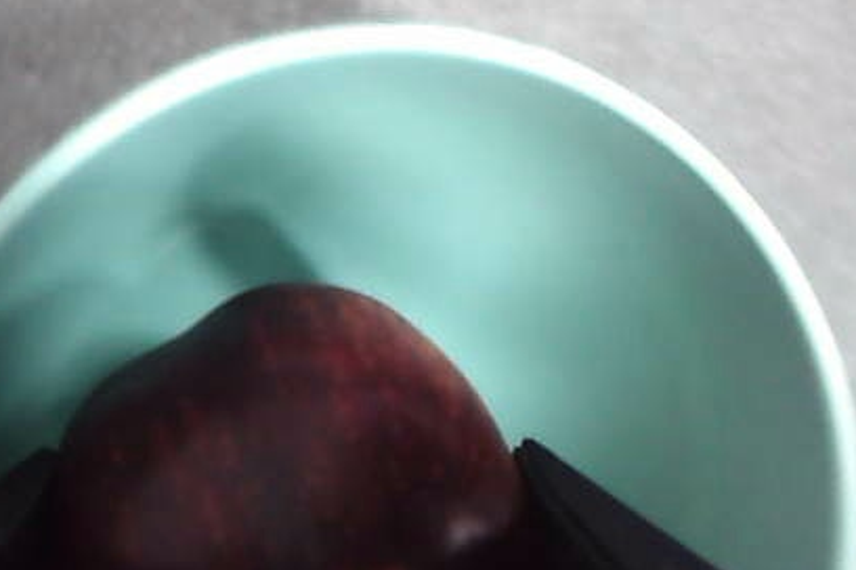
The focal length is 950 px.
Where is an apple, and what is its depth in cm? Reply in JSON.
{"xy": [298, 558], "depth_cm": 9.7}
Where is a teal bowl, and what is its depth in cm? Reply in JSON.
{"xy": [456, 174], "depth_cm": 14.0}
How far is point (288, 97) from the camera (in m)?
0.12
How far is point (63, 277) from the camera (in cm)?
13.3
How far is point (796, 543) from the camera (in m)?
0.12
